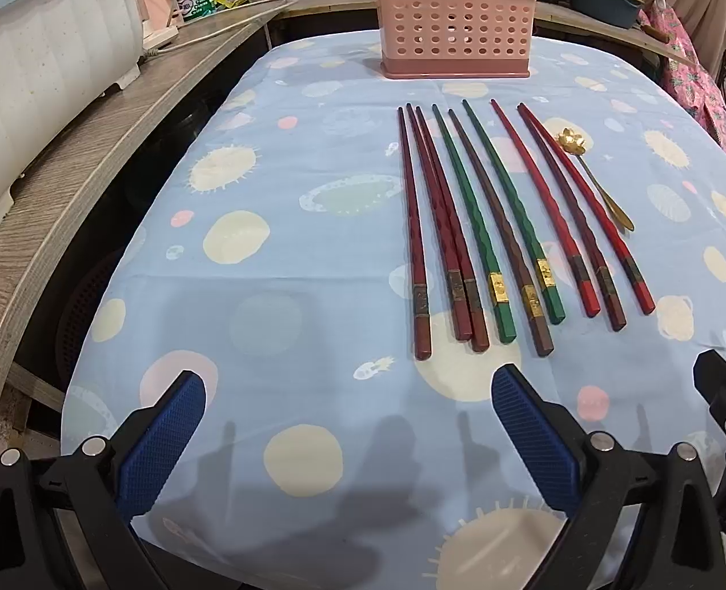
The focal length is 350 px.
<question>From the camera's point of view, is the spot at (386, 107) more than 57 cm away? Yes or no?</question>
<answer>no</answer>
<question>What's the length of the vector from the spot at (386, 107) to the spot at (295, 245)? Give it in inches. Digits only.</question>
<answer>7.3</answer>
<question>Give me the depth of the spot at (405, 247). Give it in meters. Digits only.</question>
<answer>0.206</answer>
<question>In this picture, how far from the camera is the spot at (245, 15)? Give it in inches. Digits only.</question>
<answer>17.5</answer>
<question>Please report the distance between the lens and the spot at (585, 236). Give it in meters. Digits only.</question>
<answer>0.195</answer>
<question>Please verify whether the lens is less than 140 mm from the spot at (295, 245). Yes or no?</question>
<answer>no</answer>
